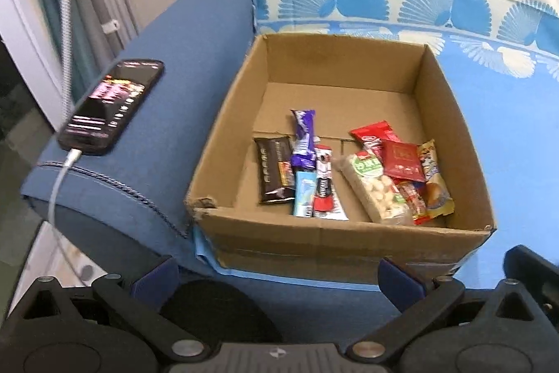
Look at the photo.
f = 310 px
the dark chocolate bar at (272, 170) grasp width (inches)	1.6
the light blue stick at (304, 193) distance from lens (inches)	13.9
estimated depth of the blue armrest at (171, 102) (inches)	13.3
